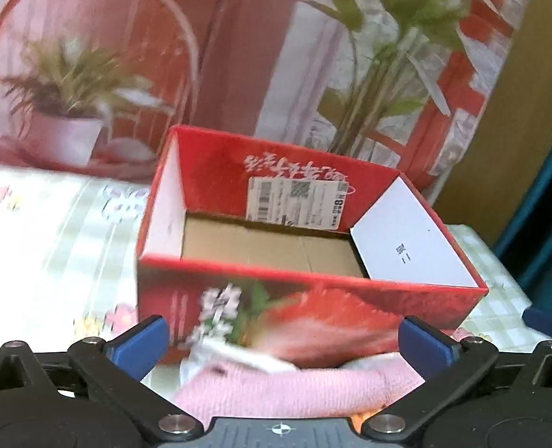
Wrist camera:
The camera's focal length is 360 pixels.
Measure how far pixel column 5, row 209 and pixel column 490, row 279 are from each other. [mm] Just the number.
764
Order pixel column 393, row 85 and pixel column 443, row 258 by distance to the camera: which is closest?
pixel column 443, row 258
camera-to-pixel column 446, row 121 minus camera-to-pixel column 5, row 209 in mm? Just the number.
201
Which is nearer to us in this shot, pixel column 354, row 187 or pixel column 459, row 249?
pixel column 459, row 249
